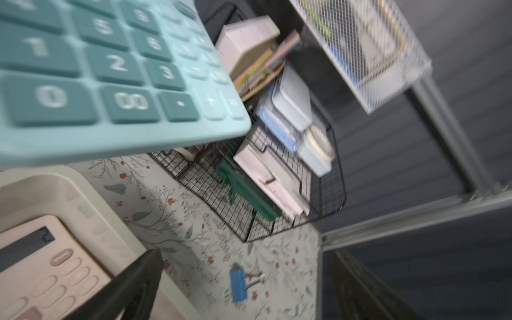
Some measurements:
Query: The calculator at column 116, row 81 on the left side of the tool?
Result: yes
Query: If I want the jaws centered on the calculator at column 116, row 81 vertically in the wrist view, how far up or down do I go? I need it in inches.
Result: up 3 in
